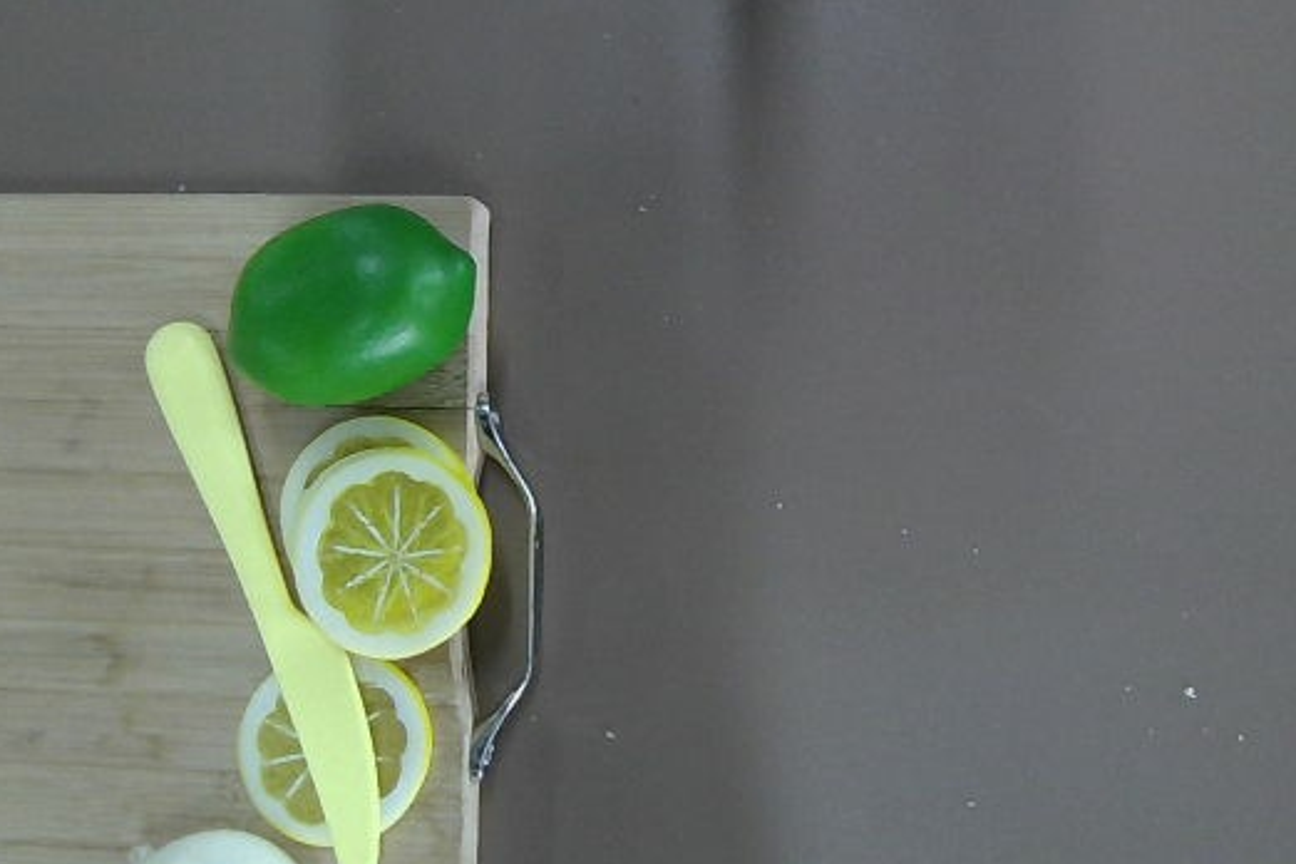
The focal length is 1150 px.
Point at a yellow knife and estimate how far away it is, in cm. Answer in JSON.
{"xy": [187, 376], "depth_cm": 34.3}
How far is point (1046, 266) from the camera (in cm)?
35.2
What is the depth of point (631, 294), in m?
0.36
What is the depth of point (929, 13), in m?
0.36
